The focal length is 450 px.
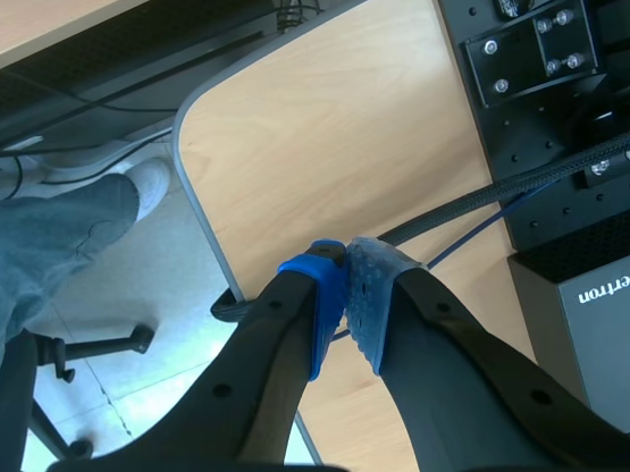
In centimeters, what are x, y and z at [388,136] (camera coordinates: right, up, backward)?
(6.1, 8.2, -37.3)

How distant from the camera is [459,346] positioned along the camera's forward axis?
0.258 ft

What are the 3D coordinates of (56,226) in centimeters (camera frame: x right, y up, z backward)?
(-41.8, 1.6, -70.8)

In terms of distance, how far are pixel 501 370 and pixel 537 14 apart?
0.341 m

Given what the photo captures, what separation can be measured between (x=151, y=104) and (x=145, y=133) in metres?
0.427

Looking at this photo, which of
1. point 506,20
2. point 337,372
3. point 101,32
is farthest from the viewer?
point 101,32

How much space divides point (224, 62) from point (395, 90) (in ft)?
1.132

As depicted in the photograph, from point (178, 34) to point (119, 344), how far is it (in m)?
0.853

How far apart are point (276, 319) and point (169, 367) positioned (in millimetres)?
1230

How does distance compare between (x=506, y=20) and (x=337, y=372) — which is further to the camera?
(x=337, y=372)

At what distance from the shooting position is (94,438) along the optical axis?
1.236 metres

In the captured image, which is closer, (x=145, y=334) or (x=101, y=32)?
(x=101, y=32)

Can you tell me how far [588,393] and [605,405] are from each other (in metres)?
0.019

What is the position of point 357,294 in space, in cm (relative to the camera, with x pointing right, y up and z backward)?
(1.2, -1.6, -12.6)

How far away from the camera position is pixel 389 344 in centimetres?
10.7

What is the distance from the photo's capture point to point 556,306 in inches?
13.32

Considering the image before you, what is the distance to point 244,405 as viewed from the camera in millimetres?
66

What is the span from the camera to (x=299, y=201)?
0.379 metres

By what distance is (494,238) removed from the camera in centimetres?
39.7

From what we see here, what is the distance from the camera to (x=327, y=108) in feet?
1.193

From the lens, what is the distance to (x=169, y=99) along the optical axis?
679 mm

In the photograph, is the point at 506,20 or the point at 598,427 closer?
the point at 598,427

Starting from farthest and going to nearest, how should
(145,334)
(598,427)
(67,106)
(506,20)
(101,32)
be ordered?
1. (145,334)
2. (67,106)
3. (101,32)
4. (506,20)
5. (598,427)
